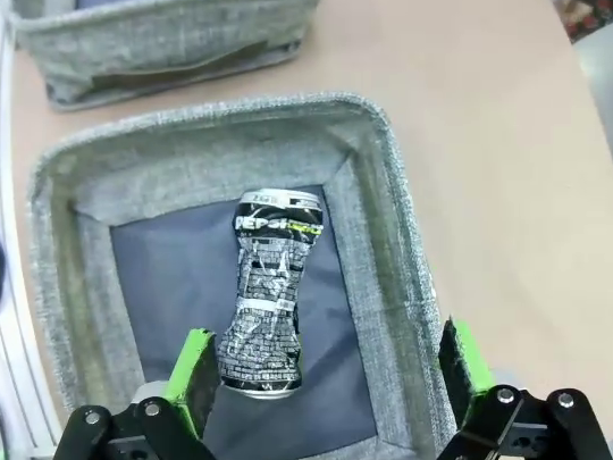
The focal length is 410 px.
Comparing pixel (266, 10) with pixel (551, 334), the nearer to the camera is pixel (266, 10).
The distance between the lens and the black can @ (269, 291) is 25.6 cm.
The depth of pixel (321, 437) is 28.8 cm.
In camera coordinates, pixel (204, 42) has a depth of 25.3 cm.
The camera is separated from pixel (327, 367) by 29.5 cm.
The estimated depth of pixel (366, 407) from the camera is 29.6 cm.
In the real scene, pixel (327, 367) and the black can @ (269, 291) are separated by 8.4 cm, point to point.
